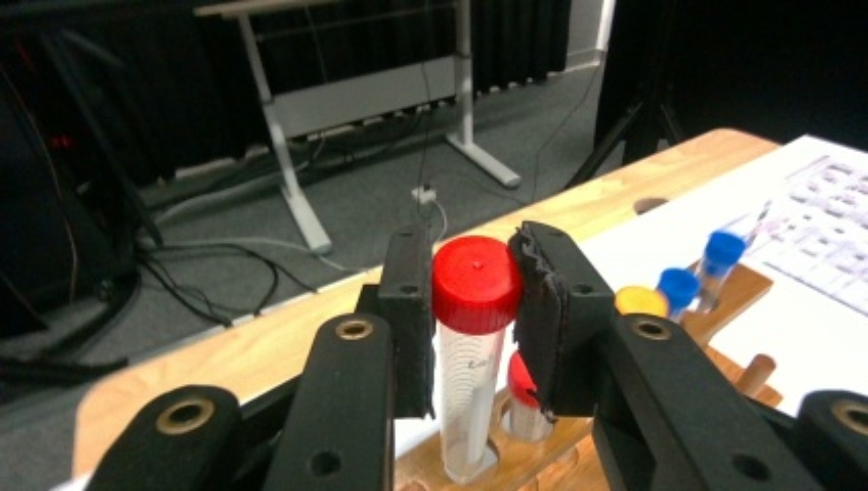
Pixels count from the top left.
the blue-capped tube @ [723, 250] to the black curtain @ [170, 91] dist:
196.7 cm.
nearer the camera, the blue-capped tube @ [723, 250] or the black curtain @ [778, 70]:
The blue-capped tube.
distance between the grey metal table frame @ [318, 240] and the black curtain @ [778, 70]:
131.2 cm.
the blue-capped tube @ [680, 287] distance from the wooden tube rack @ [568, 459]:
11.5 cm.
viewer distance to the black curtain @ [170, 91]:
169.5 cm.
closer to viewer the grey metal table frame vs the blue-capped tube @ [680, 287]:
The blue-capped tube.
